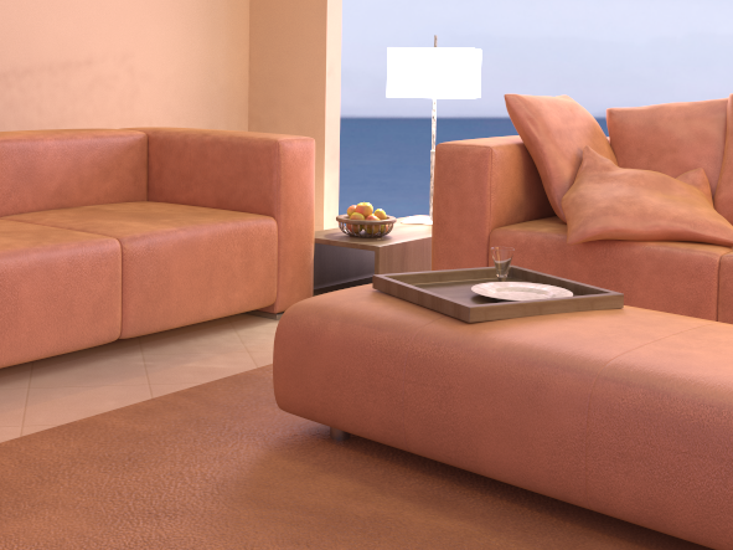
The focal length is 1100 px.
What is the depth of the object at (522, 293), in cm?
266.1
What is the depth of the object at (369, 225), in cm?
430.2
